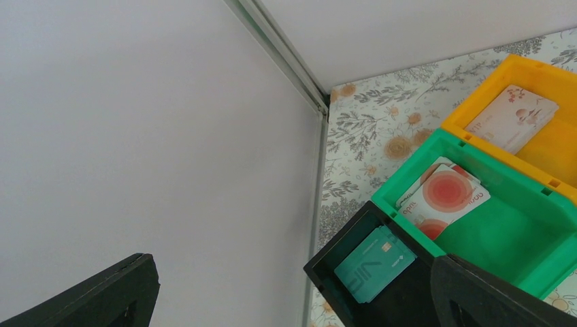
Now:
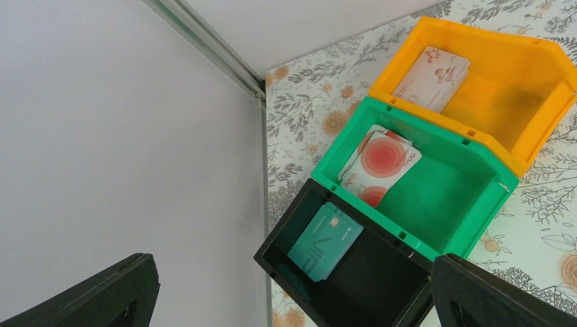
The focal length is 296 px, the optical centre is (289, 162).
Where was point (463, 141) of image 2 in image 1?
[543, 190]
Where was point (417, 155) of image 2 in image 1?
[485, 195]
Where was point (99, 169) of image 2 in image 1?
[182, 164]
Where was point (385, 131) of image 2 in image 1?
[452, 165]
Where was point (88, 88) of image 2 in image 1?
[183, 90]
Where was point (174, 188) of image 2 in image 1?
[239, 189]
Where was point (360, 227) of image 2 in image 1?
[413, 257]
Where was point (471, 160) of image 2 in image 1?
[549, 211]
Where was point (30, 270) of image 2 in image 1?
[123, 246]
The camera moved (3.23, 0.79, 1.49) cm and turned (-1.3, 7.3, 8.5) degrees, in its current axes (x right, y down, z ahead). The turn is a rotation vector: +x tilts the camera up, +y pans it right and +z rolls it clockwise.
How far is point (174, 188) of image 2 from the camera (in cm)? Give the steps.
Same point in image 1: (239, 189)
Lens distortion: small
Without the rotation = (239, 189) rotated by (1.3, -7.3, -8.5) degrees = (204, 193)
Parallax in x = 204 - 174 = 30 px
Pixels from centre = 204 - 289 = -85 px
Depth = (focal length * move right - pixels from centre * move ahead) / parallax = (296 * 3.23 - (-85) * 1.49) / 30 = (956.08 - (-126.65)) / 30 = 1082.73 / 30 = 36.1 cm
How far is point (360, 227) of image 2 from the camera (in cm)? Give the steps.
Same point in image 1: (413, 257)
Lens distortion: small
Without the rotation = (413, 257) rotated by (1.3, -7.3, -8.5) degrees = (382, 230)
Parallax in x = 382 - 360 = 22 px
Pixels from centre = 382 - 289 = 93 px
Depth = (focal length * move right - pixels from centre * move ahead) / parallax = (296 * 3.23 - 93 * 1.49) / 22 = (956.08 - 138.57) / 22 = 817.51 / 22 = 37.2 cm
